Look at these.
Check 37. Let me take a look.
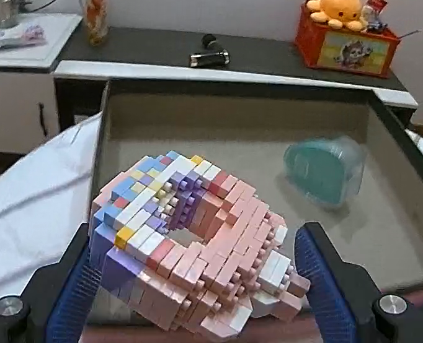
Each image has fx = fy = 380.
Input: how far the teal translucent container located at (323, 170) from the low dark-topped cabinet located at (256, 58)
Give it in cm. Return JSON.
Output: {"estimate_cm": 98.5}
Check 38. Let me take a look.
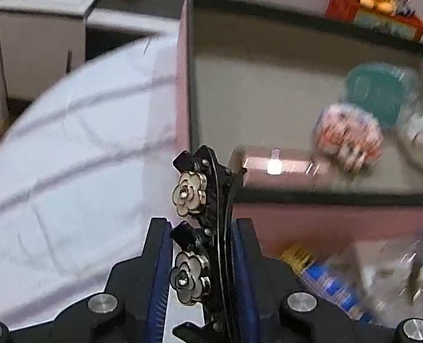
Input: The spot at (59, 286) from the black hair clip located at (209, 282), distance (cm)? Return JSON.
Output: {"estimate_cm": 10.9}
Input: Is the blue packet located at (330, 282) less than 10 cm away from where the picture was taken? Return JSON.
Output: {"estimate": false}
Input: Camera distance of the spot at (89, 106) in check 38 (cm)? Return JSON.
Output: {"estimate_cm": 27.7}
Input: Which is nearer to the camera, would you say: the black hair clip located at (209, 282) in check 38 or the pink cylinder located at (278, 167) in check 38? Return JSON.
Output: {"estimate": "black hair clip"}
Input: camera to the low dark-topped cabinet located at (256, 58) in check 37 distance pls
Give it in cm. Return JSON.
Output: {"estimate_cm": 122.1}
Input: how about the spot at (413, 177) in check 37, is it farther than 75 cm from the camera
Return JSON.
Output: {"estimate": false}
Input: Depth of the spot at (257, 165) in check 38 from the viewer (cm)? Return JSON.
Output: {"estimate_cm": 20.2}
